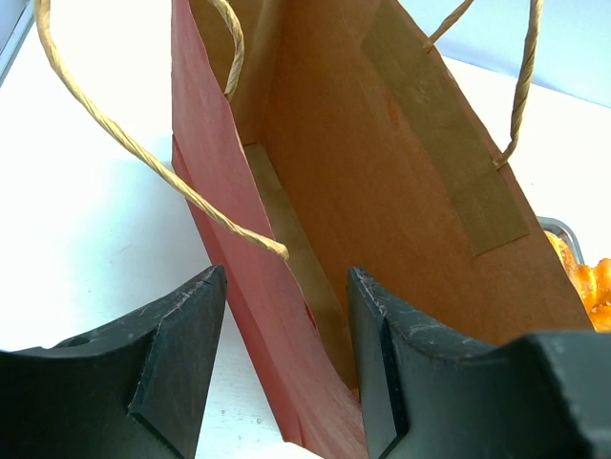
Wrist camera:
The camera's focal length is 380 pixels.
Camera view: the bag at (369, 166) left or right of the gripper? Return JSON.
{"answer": "right"}

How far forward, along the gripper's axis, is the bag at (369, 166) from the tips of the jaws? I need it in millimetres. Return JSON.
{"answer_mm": 136}

